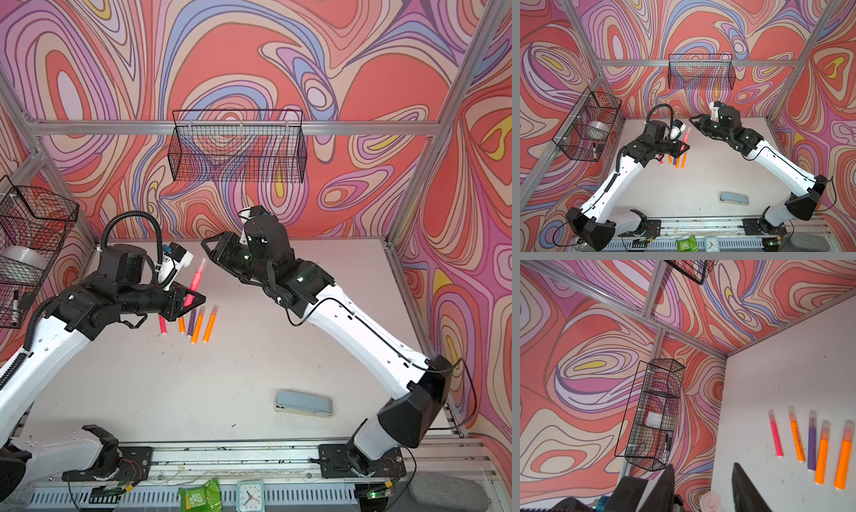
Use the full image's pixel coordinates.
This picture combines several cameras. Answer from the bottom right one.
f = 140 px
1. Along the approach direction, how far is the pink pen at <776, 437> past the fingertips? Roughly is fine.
about 270 millimetres
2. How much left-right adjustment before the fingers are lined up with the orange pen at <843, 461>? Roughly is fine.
right: 306 millimetres
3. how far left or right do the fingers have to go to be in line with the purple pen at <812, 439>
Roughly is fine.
right: 286 millimetres
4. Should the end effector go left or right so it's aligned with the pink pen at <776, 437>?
right
